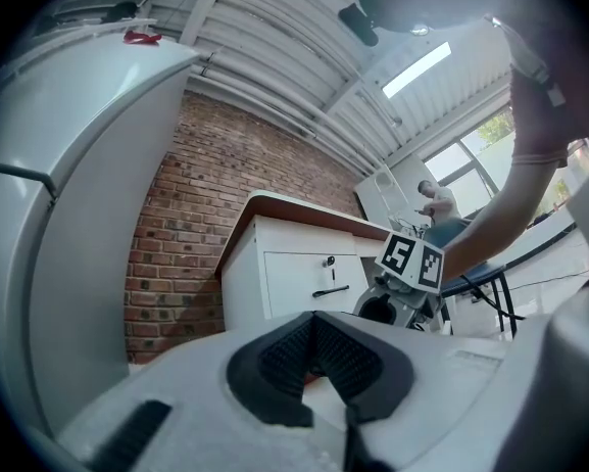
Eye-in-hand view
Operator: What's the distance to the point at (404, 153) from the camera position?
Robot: About 248 cm
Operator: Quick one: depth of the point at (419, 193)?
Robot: About 234 cm
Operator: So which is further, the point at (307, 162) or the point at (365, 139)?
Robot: The point at (365, 139)
